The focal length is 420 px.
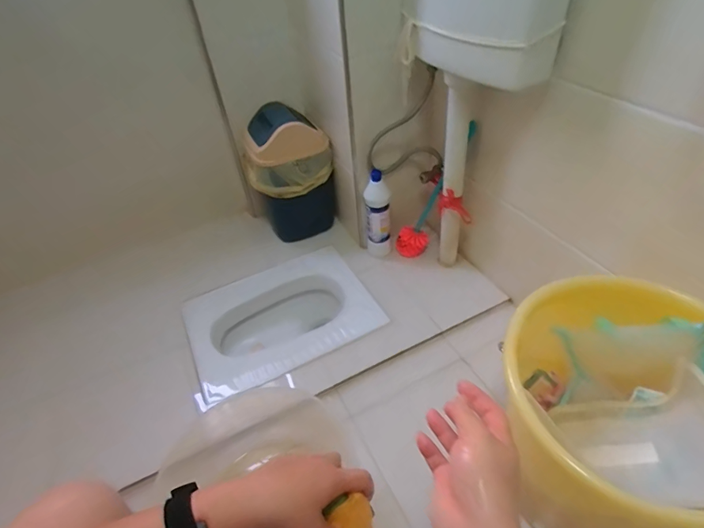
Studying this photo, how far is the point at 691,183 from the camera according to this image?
2.155ft

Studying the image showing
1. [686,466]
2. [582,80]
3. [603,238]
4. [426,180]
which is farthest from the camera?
[426,180]

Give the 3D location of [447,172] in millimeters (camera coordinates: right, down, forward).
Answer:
(234, -223, 1021)

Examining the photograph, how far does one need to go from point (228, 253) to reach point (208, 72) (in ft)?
2.011

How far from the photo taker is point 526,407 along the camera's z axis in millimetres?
552

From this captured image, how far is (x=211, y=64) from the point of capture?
122.2cm

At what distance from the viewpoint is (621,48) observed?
0.637 metres

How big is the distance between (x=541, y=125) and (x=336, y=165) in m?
0.579

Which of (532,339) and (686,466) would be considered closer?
(686,466)

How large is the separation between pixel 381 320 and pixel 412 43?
653 mm

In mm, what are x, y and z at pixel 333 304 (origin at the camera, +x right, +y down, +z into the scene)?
(-58, 125, 1301)

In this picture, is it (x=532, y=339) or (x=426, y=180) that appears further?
(x=426, y=180)

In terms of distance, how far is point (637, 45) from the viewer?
24.44 inches

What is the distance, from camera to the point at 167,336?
1022mm

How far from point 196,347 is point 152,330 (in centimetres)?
12.8

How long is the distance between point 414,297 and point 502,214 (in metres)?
0.307

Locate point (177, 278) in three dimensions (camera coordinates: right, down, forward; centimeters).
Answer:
(-61.4, 5.0, 147.4)

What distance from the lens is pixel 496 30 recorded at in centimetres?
95.4

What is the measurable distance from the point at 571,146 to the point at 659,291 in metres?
0.309

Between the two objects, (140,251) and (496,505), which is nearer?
(496,505)

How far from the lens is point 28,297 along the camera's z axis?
129.5cm

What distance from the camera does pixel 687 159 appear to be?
63.9cm

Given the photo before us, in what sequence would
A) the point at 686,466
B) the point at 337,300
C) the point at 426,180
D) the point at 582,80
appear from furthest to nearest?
the point at 337,300
the point at 426,180
the point at 582,80
the point at 686,466
